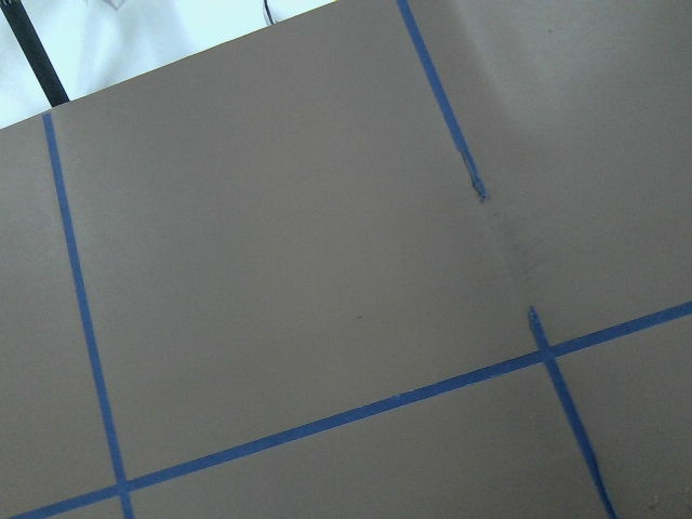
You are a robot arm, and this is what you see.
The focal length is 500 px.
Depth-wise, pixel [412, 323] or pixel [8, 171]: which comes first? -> pixel [412, 323]
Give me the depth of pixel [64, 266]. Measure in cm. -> 51.1 cm
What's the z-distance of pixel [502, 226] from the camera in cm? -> 45.6 cm
